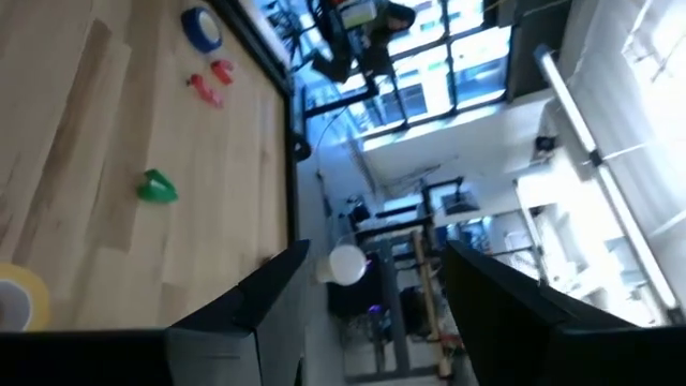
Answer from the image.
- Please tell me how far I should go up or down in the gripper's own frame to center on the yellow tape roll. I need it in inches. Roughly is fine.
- 3in down in the tool frame.
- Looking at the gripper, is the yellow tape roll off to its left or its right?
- Easy: left.
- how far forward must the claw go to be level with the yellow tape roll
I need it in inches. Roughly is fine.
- Approximately 4in.
